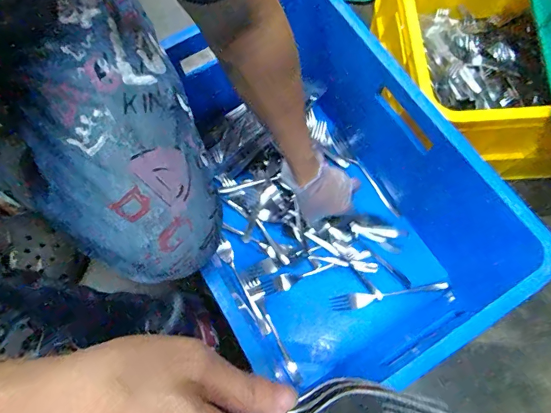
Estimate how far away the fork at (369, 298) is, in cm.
65.6
